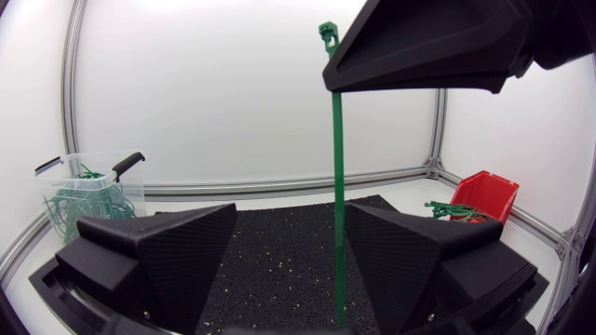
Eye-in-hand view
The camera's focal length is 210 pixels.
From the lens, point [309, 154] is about 63 cm away.
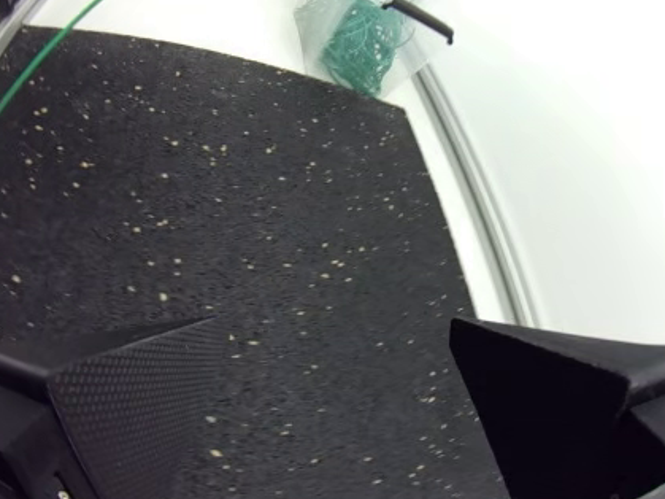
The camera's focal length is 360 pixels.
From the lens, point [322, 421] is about 27 cm away.
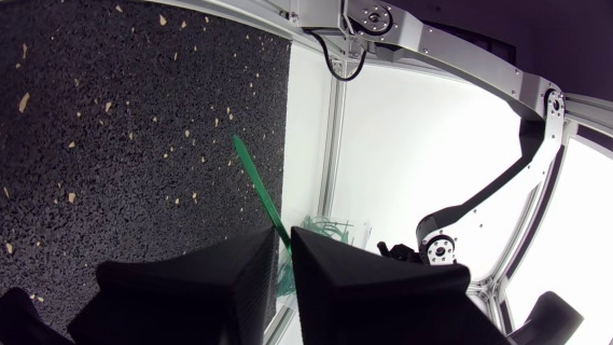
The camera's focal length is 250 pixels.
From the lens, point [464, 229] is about 28 cm away.
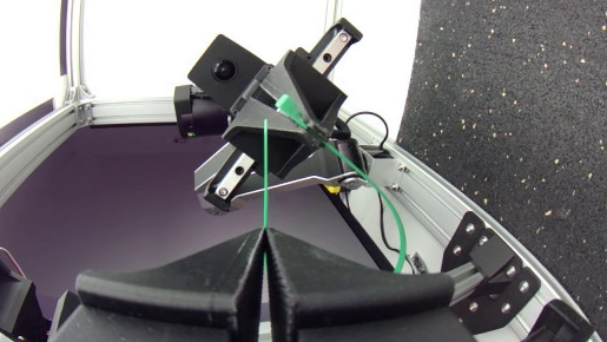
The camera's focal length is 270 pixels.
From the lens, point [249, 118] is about 14 cm away.
